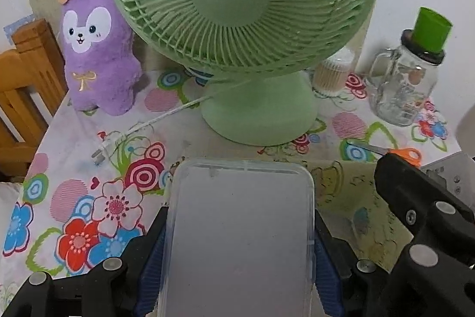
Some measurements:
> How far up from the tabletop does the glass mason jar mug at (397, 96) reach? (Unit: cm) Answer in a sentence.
As it sits, the glass mason jar mug at (397, 96) is 11.6 centimeters tall.
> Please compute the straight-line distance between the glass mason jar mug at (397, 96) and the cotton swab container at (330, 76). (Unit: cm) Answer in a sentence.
From the glass mason jar mug at (397, 96) to the cotton swab container at (330, 76) it is 11.0 centimeters.
